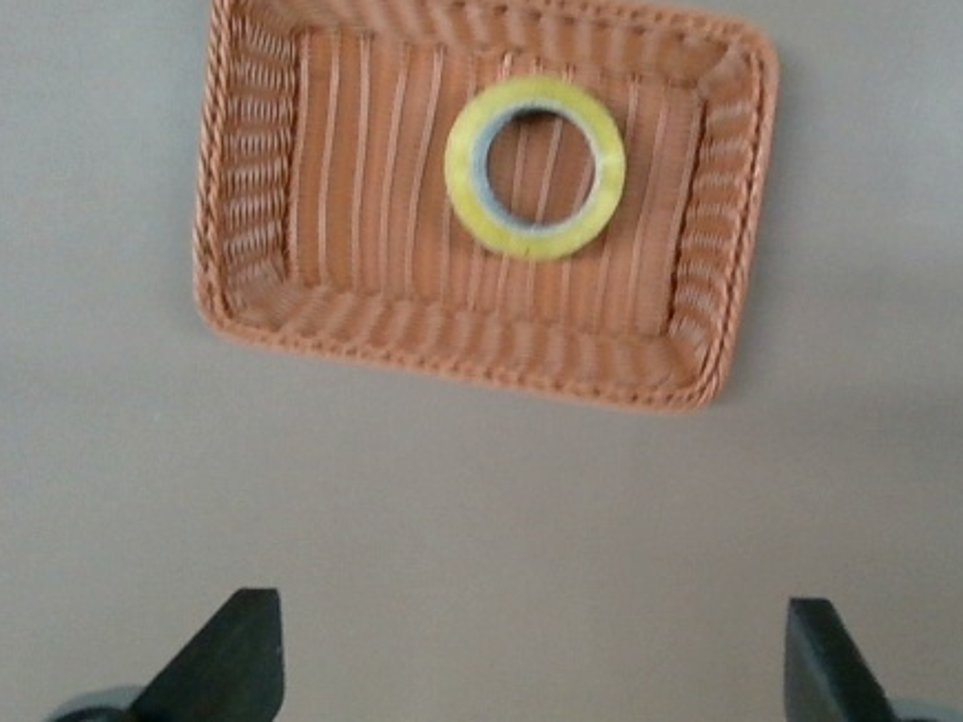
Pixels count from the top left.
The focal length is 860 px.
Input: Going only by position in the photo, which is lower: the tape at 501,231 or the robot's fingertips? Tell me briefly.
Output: In the photo, the robot's fingertips appear lower than the tape at 501,231.
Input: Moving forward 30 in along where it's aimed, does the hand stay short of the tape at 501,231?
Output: no
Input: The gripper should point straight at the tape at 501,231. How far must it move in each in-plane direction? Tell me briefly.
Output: Needs 1.8 in left and 3.3 in up to point at the tape at 501,231.
